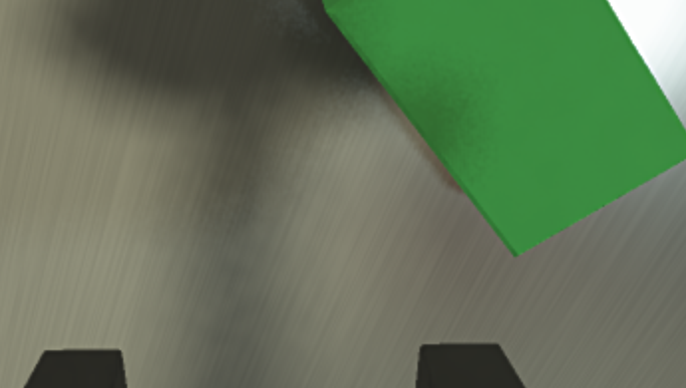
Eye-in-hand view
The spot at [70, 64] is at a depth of 11.3 cm.
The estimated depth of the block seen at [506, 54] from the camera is 10.3 cm.
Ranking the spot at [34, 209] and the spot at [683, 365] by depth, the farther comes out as the spot at [683, 365].
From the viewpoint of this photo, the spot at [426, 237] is 13.7 cm away.
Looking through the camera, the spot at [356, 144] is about 12.6 cm away.
